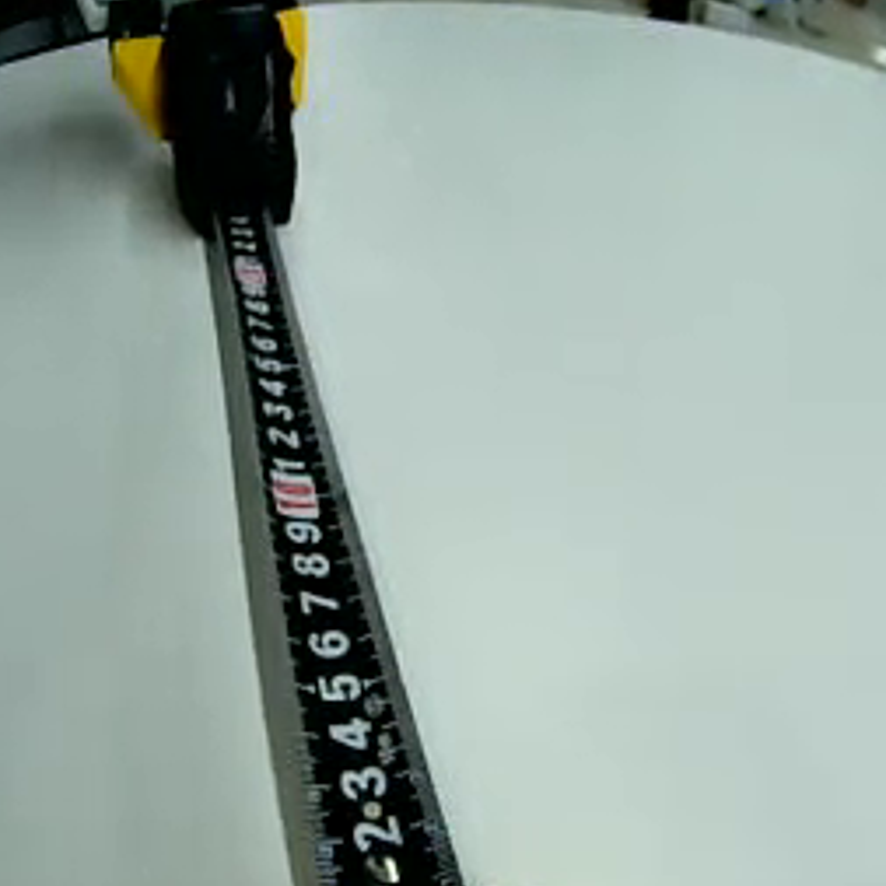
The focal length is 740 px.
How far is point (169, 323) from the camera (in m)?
0.232
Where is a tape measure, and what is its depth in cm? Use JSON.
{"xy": [348, 751], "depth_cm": 13.8}
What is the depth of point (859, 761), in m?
0.143
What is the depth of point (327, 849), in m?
0.120
